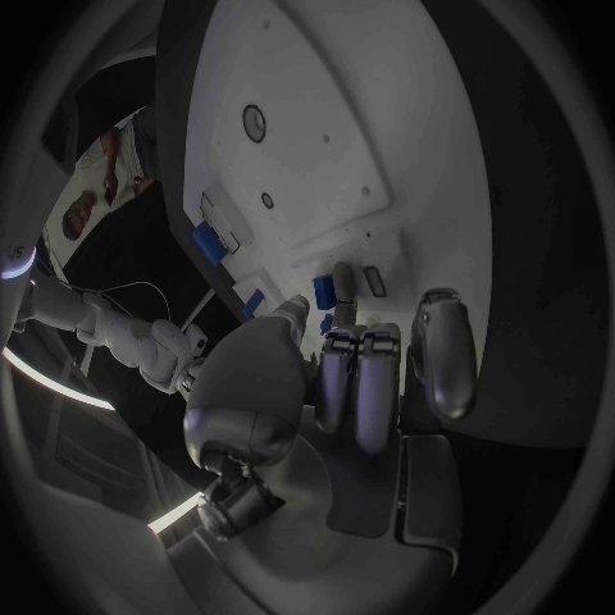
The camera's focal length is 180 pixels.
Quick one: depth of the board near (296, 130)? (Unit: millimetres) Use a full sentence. In camera coordinates, the board near (296, 130) has a depth of 80 mm.
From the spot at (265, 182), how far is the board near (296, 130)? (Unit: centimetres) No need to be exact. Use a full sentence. The spot at (265, 182) and the board near (296, 130) are 5 cm apart.
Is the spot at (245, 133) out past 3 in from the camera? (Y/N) Y.
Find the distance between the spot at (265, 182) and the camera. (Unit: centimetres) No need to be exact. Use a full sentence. Measured from the camera, the spot at (265, 182) is 12 cm away.
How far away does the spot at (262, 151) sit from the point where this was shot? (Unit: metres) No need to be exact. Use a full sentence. The distance from the camera to the spot at (262, 151) is 0.10 m.
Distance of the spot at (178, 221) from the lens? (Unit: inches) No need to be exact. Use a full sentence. The depth of the spot at (178, 221) is 14 in.
